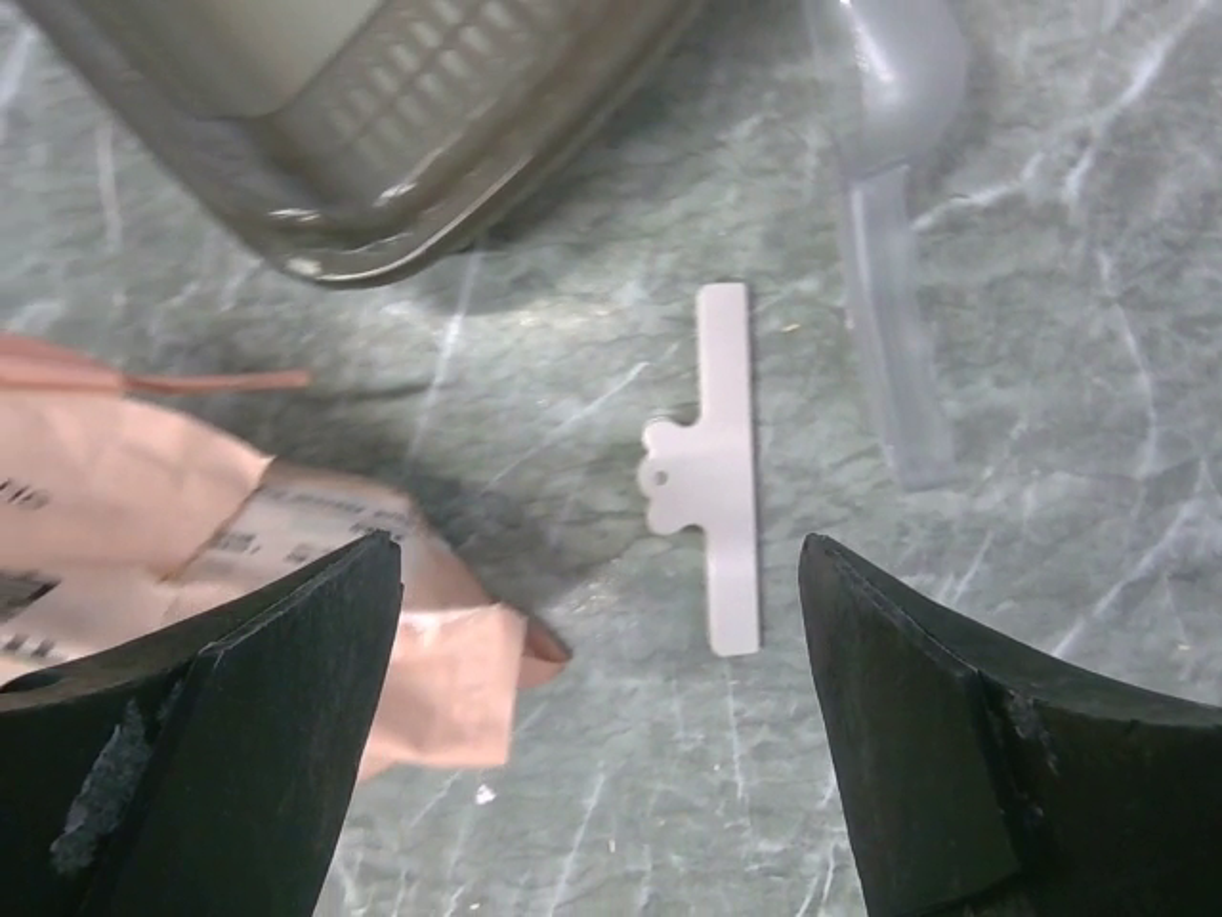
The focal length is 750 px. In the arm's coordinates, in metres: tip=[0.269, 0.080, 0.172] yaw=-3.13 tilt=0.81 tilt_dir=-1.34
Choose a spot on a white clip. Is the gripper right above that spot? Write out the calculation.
White clip: pixel (697, 469)
Where the gripper would land: (706, 467)
Error right in the image ≈ -0.003 m
Error up in the image ≈ -0.001 m
Image right, in the arm's axes = (cos(yaw), sin(yaw)) = (cos(-3.13), sin(-3.13)) = (-1.000, -0.012)
Image up, in the arm's axes = (-sin(yaw), cos(yaw)) = (0.012, -1.000)
Move = error right * image right + error up * image up = -0.003 * (-1.000, -0.012) + (-0.001) * (0.012, -1.000) = (0.003, 0.001) m
Target = tip + move = (0.269, 0.080) + (0.003, 0.001) = (0.272, 0.081) m
Length of the move = sqrt(0.003^2 + 0.001^2) = 0.003 m
Lined up (within 0.02 m)? 0.003 < 0.02, so yes
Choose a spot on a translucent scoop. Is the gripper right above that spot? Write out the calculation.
Translucent scoop: pixel (902, 94)
Where the gripper would land: (706, 467)
Error right in the image ≈ 0.073 m
Error up in the image ≈ 0.142 m
Image right, in the arm's axes = (cos(yaw), sin(yaw)) = (cos(-3.13), sin(-3.13)) = (-1.000, -0.012)
Image up, in the arm's axes = (-sin(yaw), cos(yaw)) = (0.012, -1.000)
Move = error right * image right + error up * image up = 0.073 * (-1.000, -0.012) + 0.142 * (0.012, -1.000) = (-0.071, -0.143) m
Target = tip + move = (0.269, 0.080) + (-0.071, -0.143) = (0.198, -0.063) m
Length of the move = sqrt((-0.071)^2 + (-0.143)^2) = 0.160 m
Lined up (within 0.02 m)? 0.160 >= 0.02, so no
